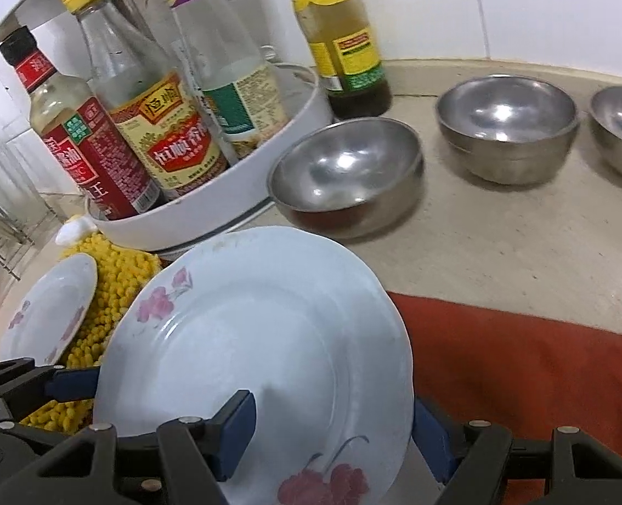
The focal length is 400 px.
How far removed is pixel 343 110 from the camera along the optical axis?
432mm

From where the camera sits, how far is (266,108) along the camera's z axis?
333mm

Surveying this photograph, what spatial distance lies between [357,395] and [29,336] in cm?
40.5

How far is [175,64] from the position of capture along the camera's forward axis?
29.7cm

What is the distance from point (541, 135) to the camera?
27.9cm

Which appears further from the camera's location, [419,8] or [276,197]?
[419,8]

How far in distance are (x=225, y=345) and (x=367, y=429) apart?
0.082 m

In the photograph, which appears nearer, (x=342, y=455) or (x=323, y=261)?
(x=342, y=455)

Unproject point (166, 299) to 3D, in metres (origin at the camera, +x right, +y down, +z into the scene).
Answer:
(-0.074, 0.023, 0.200)

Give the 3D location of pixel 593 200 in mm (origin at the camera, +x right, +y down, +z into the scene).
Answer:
(213, -47, 257)

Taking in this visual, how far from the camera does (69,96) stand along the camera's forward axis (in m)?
0.291

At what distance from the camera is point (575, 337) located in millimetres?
188

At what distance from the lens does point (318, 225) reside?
0.904ft

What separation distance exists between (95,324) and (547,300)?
36.1cm

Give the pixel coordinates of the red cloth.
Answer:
(573, 369)

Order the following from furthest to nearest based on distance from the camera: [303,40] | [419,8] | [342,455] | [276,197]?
[303,40] → [419,8] → [276,197] → [342,455]

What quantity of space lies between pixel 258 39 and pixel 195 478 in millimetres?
556

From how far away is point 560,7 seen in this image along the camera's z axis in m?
0.283
